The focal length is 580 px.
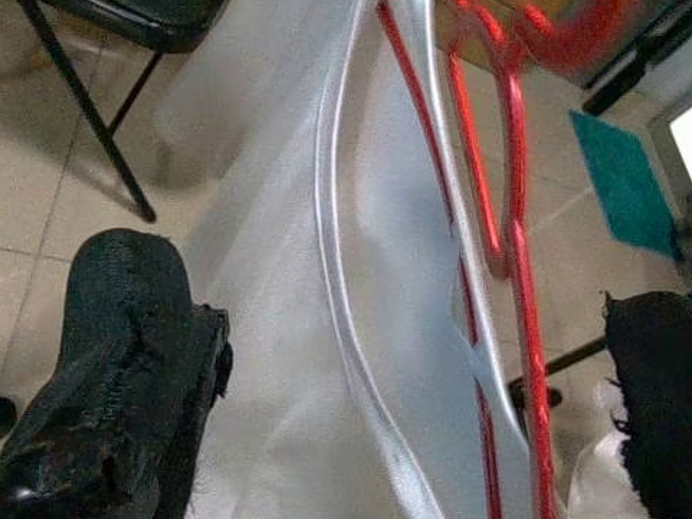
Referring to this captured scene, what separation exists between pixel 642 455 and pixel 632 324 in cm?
2.0

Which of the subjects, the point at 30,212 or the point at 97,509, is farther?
the point at 30,212

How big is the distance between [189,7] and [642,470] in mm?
877

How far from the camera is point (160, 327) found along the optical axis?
8.2 cm

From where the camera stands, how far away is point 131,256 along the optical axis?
85mm

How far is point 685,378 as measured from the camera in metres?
0.077

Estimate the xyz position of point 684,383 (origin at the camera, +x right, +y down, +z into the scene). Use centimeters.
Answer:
(4.6, 1.7, 7.7)

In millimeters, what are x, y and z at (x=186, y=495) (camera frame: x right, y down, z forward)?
(-22, 33, 82)

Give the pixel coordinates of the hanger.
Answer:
[507, 200]

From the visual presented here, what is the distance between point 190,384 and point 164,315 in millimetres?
13

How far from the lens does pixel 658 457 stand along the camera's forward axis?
82 mm

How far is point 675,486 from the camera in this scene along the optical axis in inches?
3.09

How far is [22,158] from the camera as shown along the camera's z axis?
1.053 m

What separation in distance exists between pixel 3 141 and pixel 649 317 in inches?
46.69

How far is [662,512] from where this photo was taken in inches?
3.29

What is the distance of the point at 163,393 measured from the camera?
7.0 cm

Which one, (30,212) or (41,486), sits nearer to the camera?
(41,486)
